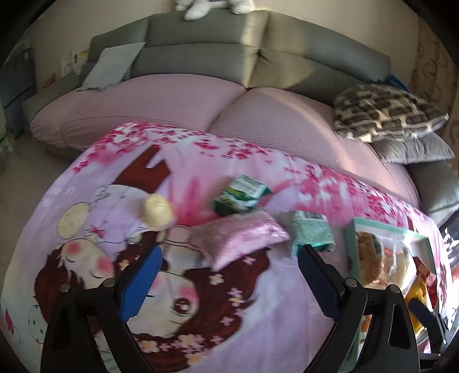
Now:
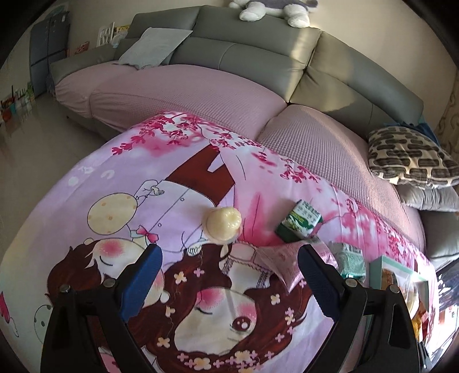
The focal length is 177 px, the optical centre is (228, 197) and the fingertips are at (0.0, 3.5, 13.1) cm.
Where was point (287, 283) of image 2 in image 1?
[211, 259]
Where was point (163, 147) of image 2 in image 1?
[112, 157]
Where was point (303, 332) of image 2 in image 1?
[257, 315]
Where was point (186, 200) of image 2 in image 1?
[128, 197]
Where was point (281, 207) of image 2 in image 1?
[220, 185]
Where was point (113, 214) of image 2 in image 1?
[73, 221]
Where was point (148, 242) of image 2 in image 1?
[98, 237]
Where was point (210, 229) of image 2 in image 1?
[145, 218]
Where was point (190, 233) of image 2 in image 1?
[130, 224]
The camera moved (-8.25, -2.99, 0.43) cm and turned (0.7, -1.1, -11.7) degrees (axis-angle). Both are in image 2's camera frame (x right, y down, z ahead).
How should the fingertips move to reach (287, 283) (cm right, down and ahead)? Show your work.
In image 1: (211, 259)
Lens distortion: too large to triangulate
Depth ≈ 15.5 cm
Right of the camera ≈ 5.9 cm
Down from the camera ≈ 8.6 cm
From the fingertips = (right, down, depth) - fingertips = (5.9, 8.6, 15.5) - (0.0, 3.5, 13.1) = (5.9, 5.1, 2.4) cm
Between the fingers? no
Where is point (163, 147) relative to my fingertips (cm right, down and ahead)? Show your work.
In image 1: (112, 157)
Lens distortion: too large to triangulate
Depth ≈ 27.2 cm
Right of the camera ≈ -11.0 cm
Down from the camera ≈ -8.5 cm
From the fingertips = (right, down, depth) - fingertips = (-11.0, -8.5, 27.2) - (0.0, 3.5, 13.1) = (-11.0, -12.0, 14.1) cm
Between the fingers? no
